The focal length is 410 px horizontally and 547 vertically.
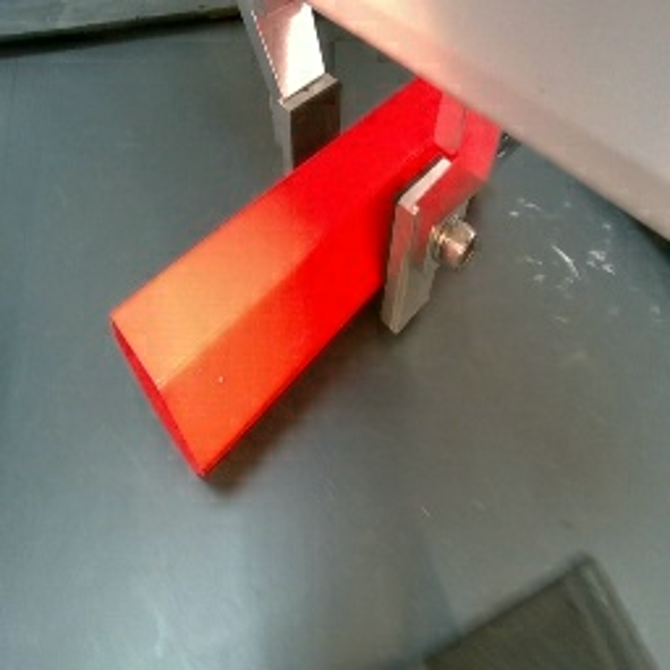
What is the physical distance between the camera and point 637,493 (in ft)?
0.40

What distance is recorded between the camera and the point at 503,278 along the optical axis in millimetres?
157

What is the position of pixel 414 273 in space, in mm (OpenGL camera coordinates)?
(26, 14, -121)

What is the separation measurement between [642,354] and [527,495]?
0.219 ft

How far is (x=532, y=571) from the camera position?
11.0cm

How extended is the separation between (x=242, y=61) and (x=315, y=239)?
15.0 centimetres

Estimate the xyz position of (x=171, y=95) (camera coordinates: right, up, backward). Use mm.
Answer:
(-76, 89, -199)

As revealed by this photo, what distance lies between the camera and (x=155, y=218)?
16.1 cm

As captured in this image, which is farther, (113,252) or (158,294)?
(113,252)

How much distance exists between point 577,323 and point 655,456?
0.04 m

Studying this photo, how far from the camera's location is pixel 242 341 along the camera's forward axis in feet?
0.32

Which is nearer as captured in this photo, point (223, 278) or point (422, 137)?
point (223, 278)

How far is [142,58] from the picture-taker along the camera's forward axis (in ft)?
0.70

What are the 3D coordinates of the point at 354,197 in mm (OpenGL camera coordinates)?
(8, 29, -113)

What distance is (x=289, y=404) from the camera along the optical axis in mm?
128

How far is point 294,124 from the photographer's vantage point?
0.13 metres

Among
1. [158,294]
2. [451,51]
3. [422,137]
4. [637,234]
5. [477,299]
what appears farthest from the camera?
[637,234]

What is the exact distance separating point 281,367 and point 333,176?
0.04 m

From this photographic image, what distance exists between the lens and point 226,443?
10.6 cm

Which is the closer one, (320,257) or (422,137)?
(320,257)

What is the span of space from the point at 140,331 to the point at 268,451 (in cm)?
4.6

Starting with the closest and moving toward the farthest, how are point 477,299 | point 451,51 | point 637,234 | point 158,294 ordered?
1. point 451,51
2. point 158,294
3. point 477,299
4. point 637,234

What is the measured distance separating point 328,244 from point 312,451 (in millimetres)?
46
